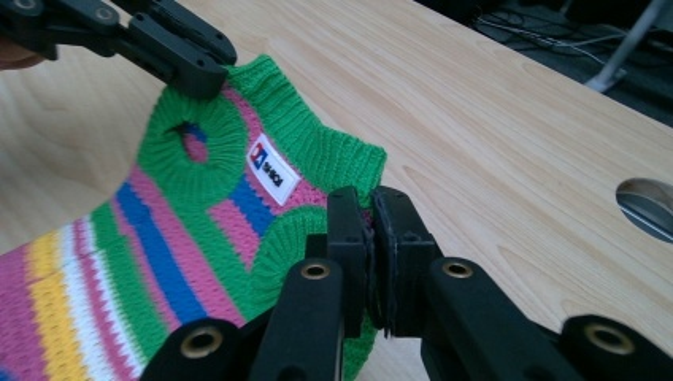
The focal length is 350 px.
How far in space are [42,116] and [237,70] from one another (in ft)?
0.67

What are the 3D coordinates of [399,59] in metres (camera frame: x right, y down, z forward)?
(0.056, -0.116, 0.306)

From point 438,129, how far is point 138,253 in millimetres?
208

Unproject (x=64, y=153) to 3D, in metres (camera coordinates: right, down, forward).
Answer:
(-0.186, -0.025, 0.235)

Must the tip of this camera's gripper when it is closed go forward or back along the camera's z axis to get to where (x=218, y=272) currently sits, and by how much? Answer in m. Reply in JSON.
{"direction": "forward", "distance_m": 0.052}

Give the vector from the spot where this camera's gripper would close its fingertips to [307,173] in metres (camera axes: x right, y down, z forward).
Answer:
(-0.019, -0.013, 0.014)

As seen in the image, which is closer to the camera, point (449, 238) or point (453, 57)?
point (449, 238)

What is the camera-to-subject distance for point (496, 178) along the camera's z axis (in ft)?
0.74

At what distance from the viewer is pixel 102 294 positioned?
16.9cm

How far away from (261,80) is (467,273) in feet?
0.40

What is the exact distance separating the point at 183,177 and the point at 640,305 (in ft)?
0.81

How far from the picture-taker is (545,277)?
0.18 m

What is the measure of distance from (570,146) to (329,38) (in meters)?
0.22

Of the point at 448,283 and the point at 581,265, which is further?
the point at 581,265

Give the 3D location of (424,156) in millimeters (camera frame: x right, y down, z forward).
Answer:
(61, -23, 236)

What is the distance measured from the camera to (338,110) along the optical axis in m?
0.27

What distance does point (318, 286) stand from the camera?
0.07 metres

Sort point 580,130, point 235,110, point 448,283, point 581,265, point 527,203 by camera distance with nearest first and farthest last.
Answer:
point 448,283
point 235,110
point 581,265
point 527,203
point 580,130

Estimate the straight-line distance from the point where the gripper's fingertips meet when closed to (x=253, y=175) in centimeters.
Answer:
6.7

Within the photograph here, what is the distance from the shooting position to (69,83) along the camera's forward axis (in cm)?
28.3

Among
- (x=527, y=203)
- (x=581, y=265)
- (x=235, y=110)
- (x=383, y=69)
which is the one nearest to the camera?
(x=235, y=110)

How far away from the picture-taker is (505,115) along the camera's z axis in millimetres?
263

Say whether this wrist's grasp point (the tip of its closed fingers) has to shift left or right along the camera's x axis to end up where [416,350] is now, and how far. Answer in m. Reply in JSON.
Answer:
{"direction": "right", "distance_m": 0.029}

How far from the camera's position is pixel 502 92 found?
27.8 cm

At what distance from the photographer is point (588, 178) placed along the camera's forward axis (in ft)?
0.74

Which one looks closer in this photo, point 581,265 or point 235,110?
point 235,110

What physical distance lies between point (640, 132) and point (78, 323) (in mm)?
373
